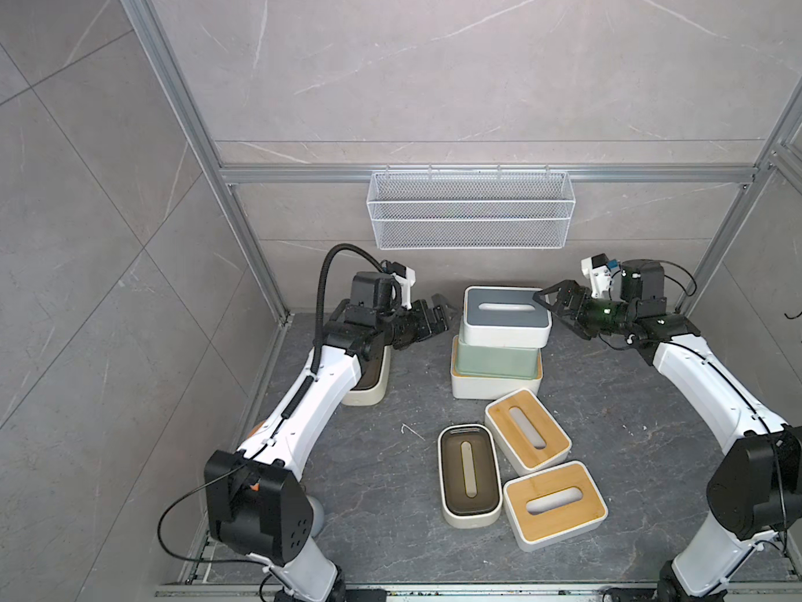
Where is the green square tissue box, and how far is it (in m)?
(491, 361), 1.049 m
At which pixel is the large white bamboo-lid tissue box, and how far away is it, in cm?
(473, 388), 99.5 cm
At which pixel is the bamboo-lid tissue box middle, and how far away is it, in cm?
(518, 424), 97.5 cm
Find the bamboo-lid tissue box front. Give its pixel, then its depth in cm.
(544, 507), 85.7 cm
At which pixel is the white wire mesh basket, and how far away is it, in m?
(424, 216), 1.024 m
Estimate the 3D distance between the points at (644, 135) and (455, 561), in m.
0.950
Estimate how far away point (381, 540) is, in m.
0.833
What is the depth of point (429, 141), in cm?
89.7
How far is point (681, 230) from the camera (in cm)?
108.0
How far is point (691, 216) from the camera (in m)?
1.040
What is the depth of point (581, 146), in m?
0.903
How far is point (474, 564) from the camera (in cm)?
80.7
